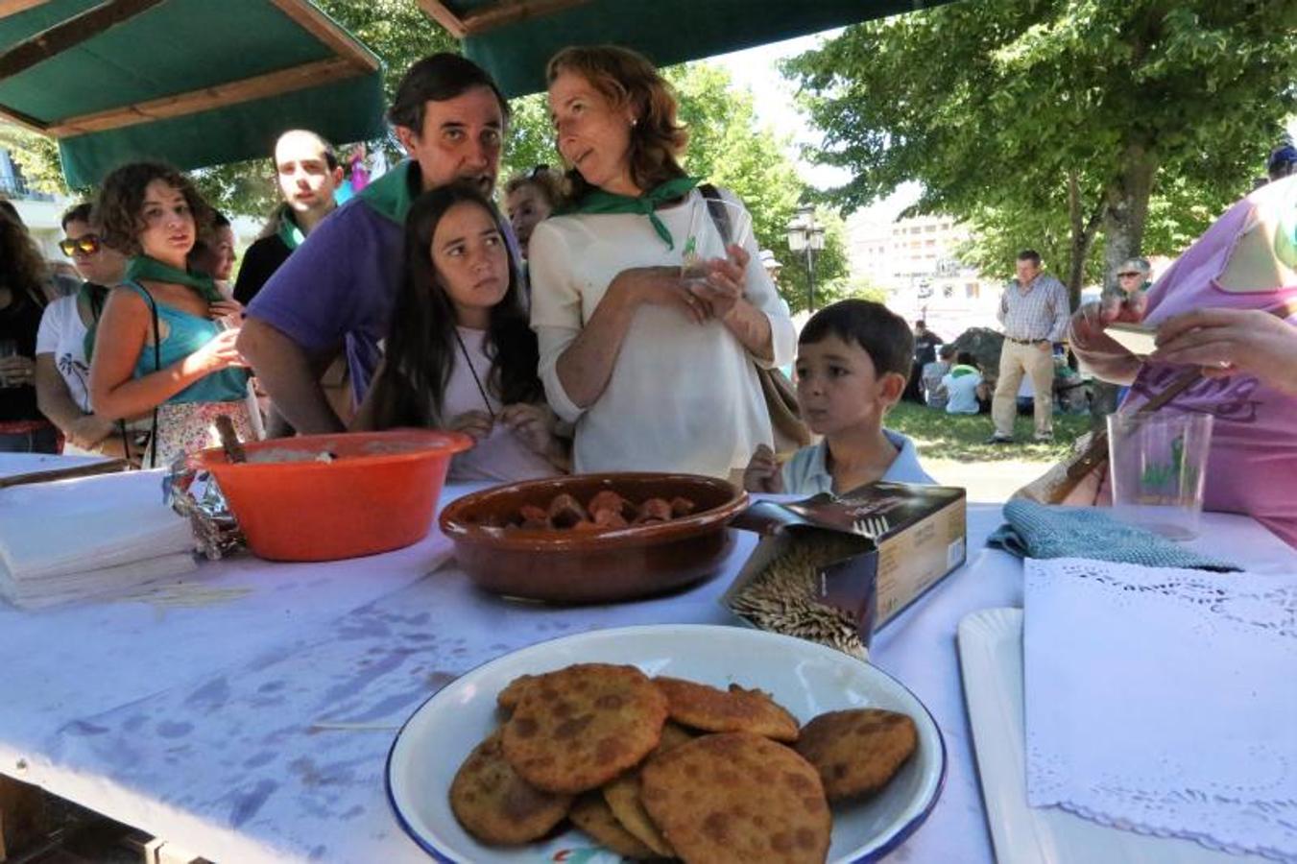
Tell me how long the terracotta clay dish at (x=591, y=542) is, end to end.
Options: 510 millimeters | 254 millimeters | 127 millimeters
Answer: 254 millimeters
Range to the blue folded cloth at (x=1090, y=538)?
Options: 941 millimeters | 485 millimeters | 250 millimeters
Answer: 941 millimeters
The terracotta clay dish at (x=591, y=542) or the orange plastic bowl at (x=336, y=492): which one is nearer the camera?
Options: the terracotta clay dish | the orange plastic bowl
Answer: the terracotta clay dish
